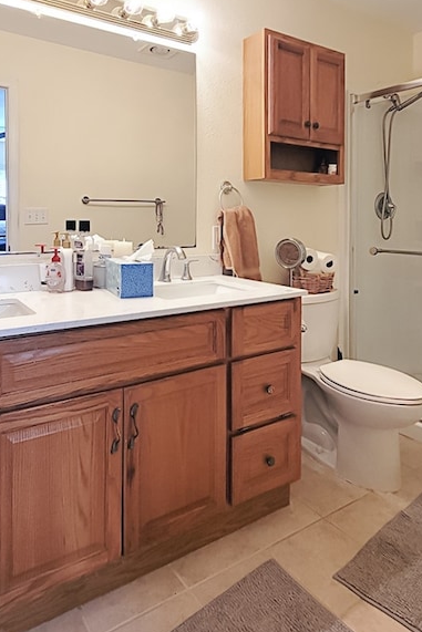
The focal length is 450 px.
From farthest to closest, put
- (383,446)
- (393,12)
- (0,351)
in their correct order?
(393,12) → (383,446) → (0,351)

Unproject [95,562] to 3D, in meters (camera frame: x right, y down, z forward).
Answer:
(-0.33, 0.69, 1.44)

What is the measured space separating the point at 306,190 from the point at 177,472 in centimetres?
164

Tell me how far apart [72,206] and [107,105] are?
448mm

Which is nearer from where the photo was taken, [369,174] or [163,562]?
[163,562]

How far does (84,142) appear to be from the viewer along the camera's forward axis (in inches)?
67.5

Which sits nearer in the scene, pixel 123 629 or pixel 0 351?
pixel 0 351

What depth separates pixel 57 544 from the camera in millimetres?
1365

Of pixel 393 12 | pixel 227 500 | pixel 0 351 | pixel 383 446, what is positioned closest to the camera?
pixel 0 351

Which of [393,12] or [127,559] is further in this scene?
[393,12]

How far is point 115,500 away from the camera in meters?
1.45

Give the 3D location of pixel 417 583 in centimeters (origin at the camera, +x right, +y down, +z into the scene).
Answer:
(65, 82, 161)

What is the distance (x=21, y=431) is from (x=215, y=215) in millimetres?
1303

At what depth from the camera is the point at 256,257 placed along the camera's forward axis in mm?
2151

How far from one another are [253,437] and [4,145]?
4.59 ft

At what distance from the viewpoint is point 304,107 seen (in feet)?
6.95

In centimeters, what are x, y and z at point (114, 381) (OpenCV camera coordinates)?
(-28, 18, 138)

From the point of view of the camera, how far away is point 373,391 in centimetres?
196

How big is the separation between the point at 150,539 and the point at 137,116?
5.15 ft

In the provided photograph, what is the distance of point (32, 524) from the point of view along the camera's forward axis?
1313 mm

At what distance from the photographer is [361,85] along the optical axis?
2.61 metres

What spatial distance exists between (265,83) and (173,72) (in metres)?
0.44

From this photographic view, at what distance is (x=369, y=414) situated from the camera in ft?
6.43
